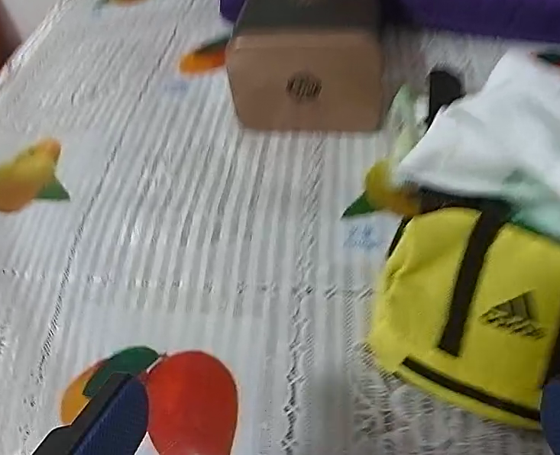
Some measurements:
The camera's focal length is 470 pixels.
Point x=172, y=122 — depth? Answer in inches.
11.3
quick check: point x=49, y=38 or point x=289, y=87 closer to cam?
point x=289, y=87
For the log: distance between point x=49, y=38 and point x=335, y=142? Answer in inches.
12.4
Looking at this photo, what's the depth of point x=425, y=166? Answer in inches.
7.5
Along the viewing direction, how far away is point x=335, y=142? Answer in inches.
10.2
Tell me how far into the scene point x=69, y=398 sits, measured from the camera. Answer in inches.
7.5
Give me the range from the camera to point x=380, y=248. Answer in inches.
8.4
